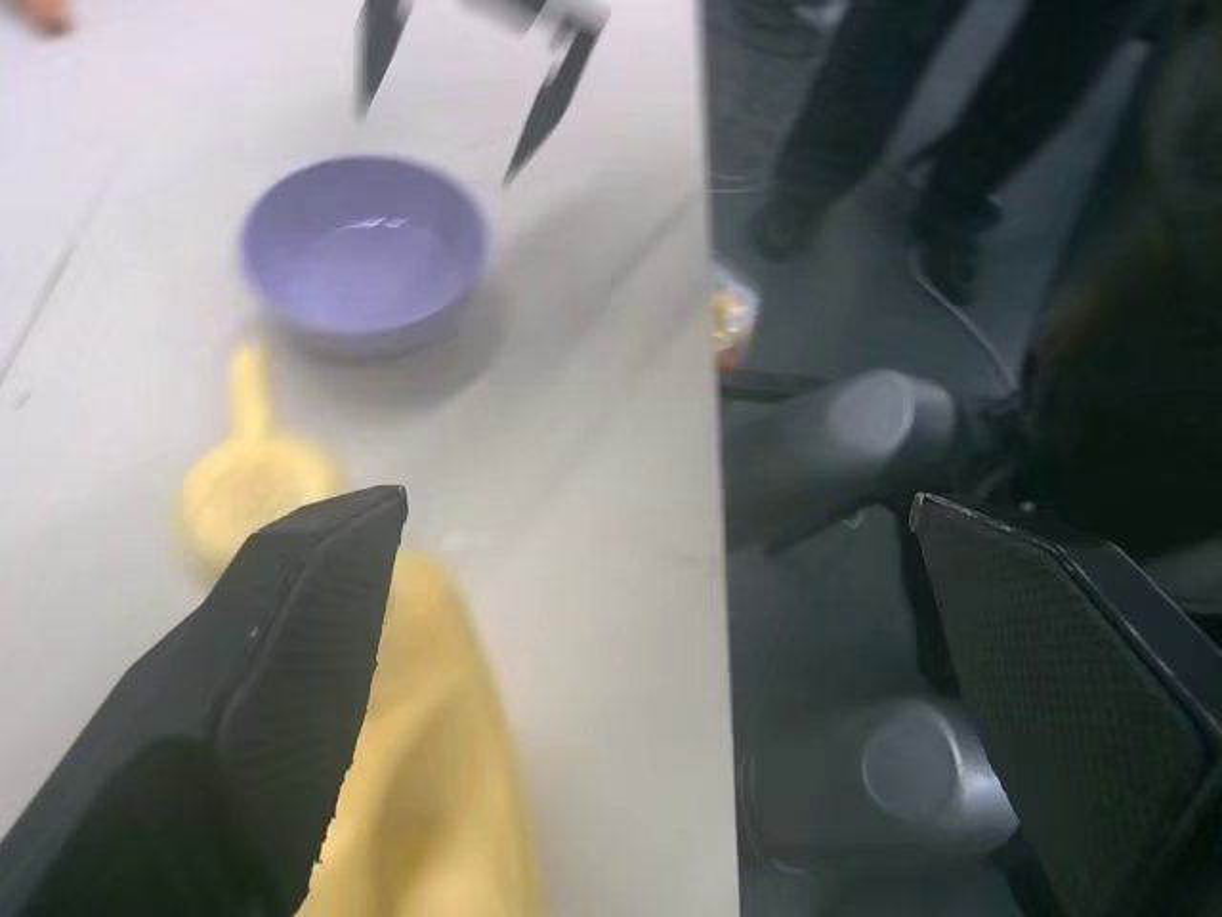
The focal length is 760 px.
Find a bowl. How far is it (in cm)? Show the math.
Position in the image: (363, 247)
Edges: (243, 257), (485, 257)
Size in pixels = 485 - 243 = 242 px
True size ≈ 12.6 cm
Distance from the camera = focal length × true size / size in pixels = 760 × 12.6 / 242 = 39.6 cm
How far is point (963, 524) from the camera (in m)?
0.093
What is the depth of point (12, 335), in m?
0.400
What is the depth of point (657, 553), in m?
0.377
